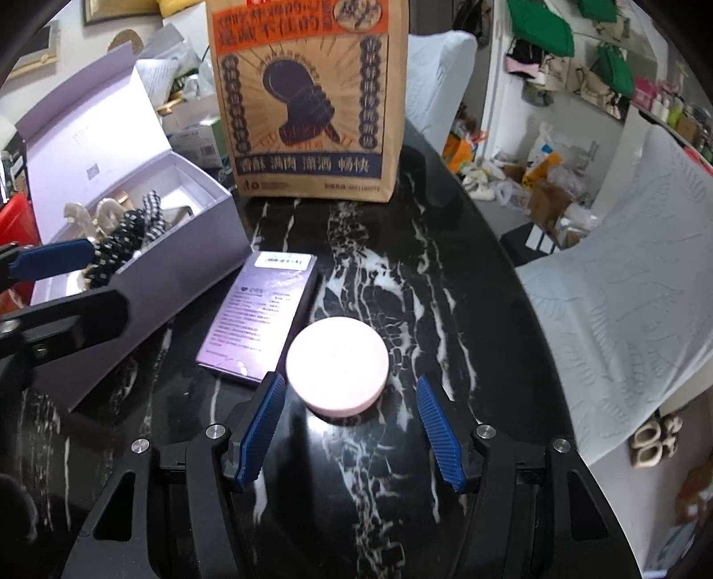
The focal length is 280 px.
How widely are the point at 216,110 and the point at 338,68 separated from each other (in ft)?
0.770

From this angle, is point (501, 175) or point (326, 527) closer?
point (326, 527)

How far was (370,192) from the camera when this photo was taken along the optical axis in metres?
0.232

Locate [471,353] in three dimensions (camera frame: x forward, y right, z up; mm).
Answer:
(152, 72, -30)

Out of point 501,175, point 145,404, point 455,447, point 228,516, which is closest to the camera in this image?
point 228,516

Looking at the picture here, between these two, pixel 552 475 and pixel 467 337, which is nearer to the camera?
pixel 552 475

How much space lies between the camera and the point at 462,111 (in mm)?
1649

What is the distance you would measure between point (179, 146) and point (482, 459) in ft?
1.548

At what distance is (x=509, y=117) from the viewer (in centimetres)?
129.8

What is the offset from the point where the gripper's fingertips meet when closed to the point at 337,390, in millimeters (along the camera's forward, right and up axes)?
(-8, -7, -3)

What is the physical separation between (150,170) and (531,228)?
146.1 centimetres

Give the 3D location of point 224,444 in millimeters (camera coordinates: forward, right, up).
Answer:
(70, -39, -43)

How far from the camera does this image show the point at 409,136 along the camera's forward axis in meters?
0.356

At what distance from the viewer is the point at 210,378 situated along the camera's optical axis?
0.486 ft

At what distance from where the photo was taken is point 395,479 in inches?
4.47

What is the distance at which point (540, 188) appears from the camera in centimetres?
128.1

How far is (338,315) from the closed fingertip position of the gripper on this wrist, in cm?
5.2

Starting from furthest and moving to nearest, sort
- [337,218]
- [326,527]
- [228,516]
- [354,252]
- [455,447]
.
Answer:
[337,218] → [354,252] → [326,527] → [455,447] → [228,516]

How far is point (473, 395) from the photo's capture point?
137 millimetres

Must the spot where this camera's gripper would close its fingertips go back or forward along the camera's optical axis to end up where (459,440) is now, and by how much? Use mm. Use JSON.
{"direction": "back", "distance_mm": 58}

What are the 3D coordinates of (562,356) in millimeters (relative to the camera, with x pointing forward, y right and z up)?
(411, 410, -101)

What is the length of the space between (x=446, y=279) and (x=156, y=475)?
0.193m

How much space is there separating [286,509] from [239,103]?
0.950 ft

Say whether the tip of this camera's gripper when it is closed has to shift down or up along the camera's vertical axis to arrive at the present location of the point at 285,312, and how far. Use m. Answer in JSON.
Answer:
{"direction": "up", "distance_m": 0.032}

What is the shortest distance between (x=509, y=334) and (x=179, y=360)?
21.9 centimetres

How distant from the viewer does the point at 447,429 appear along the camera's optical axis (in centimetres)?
7.8

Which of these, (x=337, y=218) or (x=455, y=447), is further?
(x=337, y=218)
